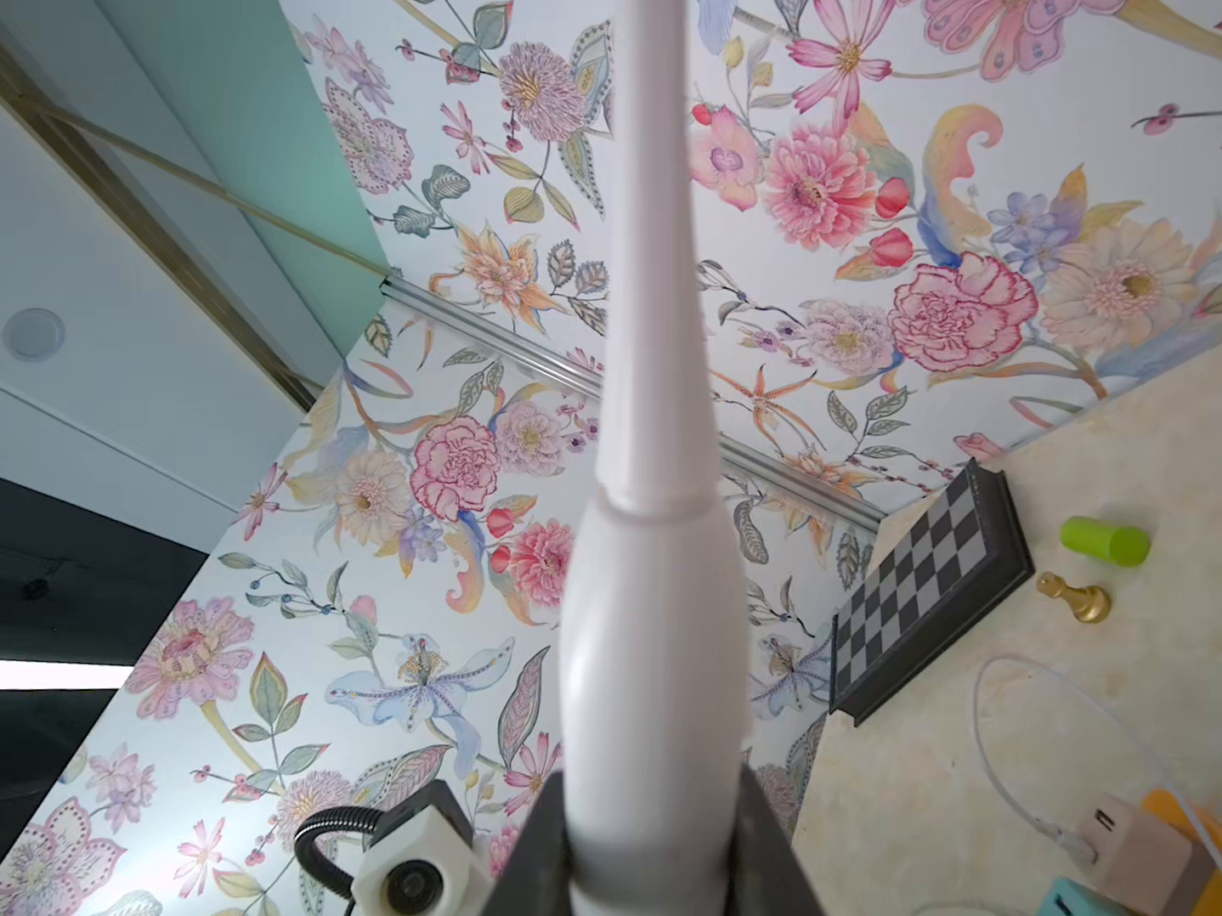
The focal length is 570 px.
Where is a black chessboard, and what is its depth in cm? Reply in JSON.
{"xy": [951, 571], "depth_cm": 60.3}
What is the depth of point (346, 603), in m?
0.86
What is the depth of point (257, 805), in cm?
77.1
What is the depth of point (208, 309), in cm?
192.7
